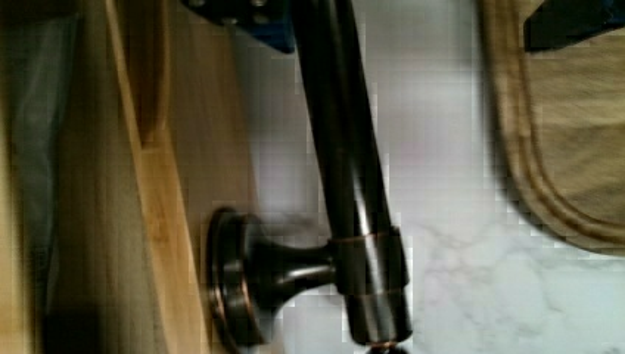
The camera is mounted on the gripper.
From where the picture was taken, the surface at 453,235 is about 23.4 centimeters away.
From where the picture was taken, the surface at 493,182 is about 23.1 centimeters away.
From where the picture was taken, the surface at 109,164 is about 12.9 centimeters away.
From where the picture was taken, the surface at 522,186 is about 21.4 centimeters away.
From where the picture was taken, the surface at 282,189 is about 24.2 centimeters away.
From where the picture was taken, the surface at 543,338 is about 23.0 centimeters away.
